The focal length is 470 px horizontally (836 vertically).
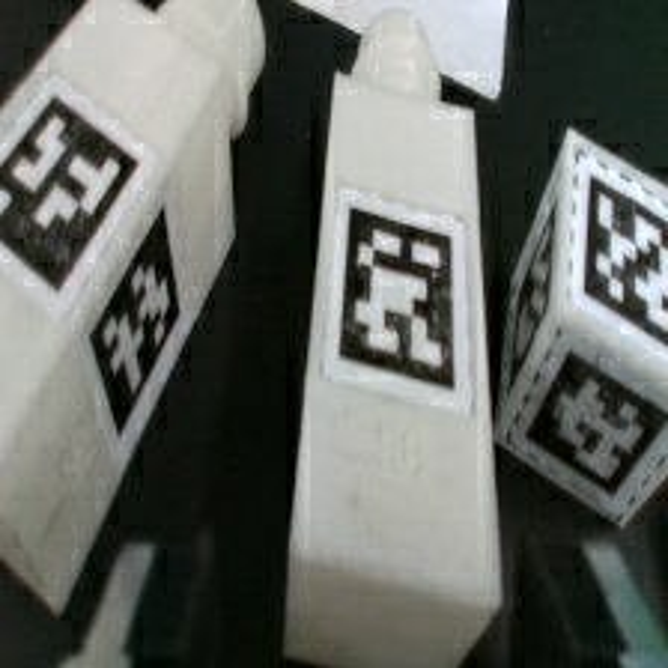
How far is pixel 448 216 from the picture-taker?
0.303ft

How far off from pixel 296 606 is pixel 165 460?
0.040 metres

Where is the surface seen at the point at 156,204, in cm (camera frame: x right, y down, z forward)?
(-3.4, -1.3, 8.7)

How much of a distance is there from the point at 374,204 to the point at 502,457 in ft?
0.155

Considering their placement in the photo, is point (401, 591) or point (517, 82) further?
point (517, 82)

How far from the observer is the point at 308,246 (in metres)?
0.124

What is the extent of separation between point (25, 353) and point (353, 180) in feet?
0.189

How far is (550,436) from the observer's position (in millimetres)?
104

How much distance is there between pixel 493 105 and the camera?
6.02 inches

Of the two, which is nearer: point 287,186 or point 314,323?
point 314,323

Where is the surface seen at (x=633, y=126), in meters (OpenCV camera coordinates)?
(0.099, -0.038, 0.159)

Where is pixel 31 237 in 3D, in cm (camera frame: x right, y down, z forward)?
(-5.1, -0.9, 7.9)

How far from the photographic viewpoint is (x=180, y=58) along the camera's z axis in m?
0.097

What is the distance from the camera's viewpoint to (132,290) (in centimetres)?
8.7

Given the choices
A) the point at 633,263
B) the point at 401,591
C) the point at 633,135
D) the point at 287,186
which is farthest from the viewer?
the point at 633,135

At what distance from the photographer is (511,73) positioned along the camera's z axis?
16.0 centimetres

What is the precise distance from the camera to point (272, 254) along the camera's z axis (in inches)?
4.80

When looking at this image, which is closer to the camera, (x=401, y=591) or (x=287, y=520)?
(x=401, y=591)

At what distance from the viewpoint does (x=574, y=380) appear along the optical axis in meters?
0.094

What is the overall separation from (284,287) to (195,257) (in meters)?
0.023

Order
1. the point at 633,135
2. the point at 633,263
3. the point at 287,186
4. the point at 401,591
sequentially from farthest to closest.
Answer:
1. the point at 633,135
2. the point at 287,186
3. the point at 633,263
4. the point at 401,591

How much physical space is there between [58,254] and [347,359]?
49 millimetres

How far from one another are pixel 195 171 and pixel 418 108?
48 mm
